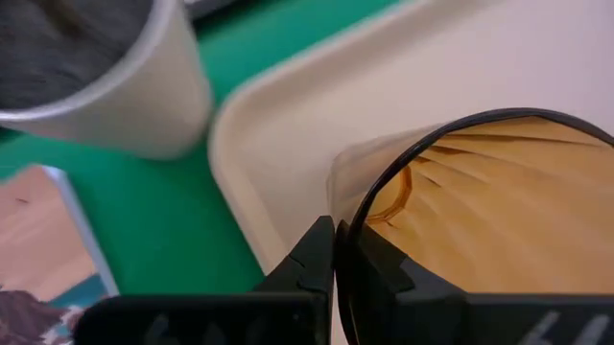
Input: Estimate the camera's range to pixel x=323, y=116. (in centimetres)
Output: 30.4cm
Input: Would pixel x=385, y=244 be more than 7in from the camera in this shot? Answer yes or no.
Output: no
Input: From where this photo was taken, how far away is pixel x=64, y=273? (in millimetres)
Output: 263mm
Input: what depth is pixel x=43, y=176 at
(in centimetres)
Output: 28.0cm
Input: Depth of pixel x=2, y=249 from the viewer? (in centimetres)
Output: 26.7cm
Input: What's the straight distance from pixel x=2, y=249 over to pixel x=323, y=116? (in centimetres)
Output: 30.8cm
